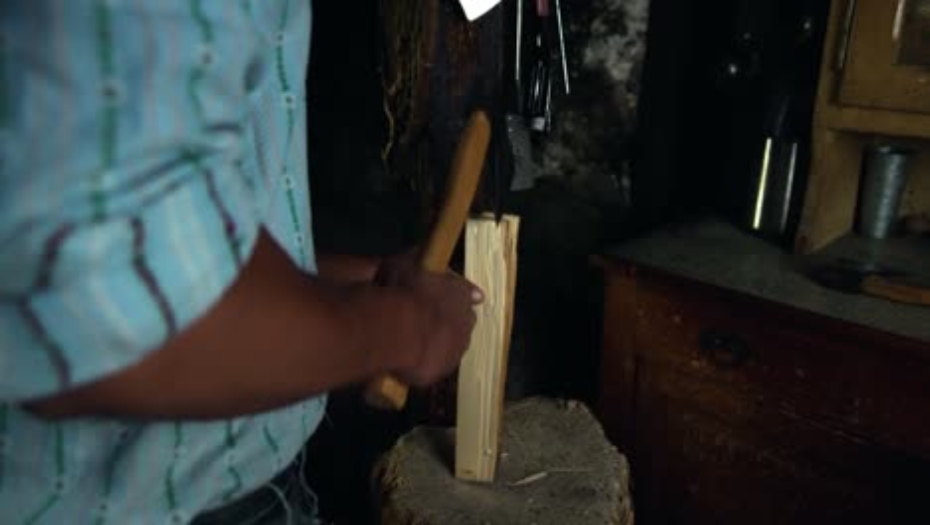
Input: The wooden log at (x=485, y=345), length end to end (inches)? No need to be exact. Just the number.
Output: 10
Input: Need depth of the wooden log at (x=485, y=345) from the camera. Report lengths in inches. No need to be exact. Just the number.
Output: 46
